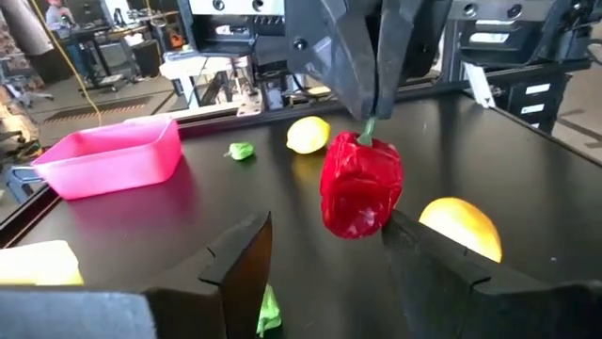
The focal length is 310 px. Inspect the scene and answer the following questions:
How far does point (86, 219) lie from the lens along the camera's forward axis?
1.343 feet

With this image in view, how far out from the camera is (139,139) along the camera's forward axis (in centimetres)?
54.1

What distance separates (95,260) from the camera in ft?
1.10

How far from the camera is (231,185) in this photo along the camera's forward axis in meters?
0.43

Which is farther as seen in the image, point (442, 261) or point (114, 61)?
point (114, 61)

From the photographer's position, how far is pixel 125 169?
44.6 cm

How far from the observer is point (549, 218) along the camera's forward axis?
297 mm

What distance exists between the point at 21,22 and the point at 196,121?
5065 mm

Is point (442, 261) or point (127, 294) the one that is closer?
point (127, 294)

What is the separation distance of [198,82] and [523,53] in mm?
1740

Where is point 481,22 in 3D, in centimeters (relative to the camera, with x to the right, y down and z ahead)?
(9.3, -7.8, 15.7)

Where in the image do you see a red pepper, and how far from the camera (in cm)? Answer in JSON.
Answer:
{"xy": [362, 185], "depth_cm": 9.5}

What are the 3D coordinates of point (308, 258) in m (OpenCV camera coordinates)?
(0.006, 0.083, 0.296)

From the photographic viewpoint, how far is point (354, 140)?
0.10m

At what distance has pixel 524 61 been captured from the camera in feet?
0.51

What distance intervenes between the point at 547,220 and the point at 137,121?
0.62 m

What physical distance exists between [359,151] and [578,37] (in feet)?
2.46
